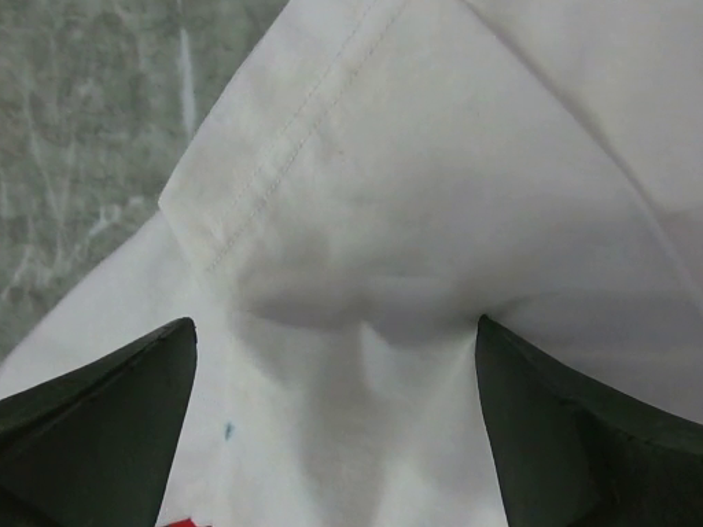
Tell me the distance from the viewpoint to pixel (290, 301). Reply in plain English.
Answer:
Pixel (290, 301) is at a depth of 17.2 cm.
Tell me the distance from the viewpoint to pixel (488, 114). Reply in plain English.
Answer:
Pixel (488, 114) is at a depth of 12.9 cm.
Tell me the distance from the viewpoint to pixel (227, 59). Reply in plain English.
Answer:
Pixel (227, 59) is at a depth of 16.2 cm.
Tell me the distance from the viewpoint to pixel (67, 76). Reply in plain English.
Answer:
Pixel (67, 76) is at a depth of 19.9 cm.
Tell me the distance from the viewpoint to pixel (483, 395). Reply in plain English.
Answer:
Pixel (483, 395) is at a depth of 13.7 cm.
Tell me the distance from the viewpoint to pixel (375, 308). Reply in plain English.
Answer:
Pixel (375, 308) is at a depth of 15.9 cm.
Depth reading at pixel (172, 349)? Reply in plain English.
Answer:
The estimated depth of pixel (172, 349) from the camera is 12.8 cm.
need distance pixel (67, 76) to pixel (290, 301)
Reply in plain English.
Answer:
Between pixel (67, 76) and pixel (290, 301), the distance is 12.2 cm.
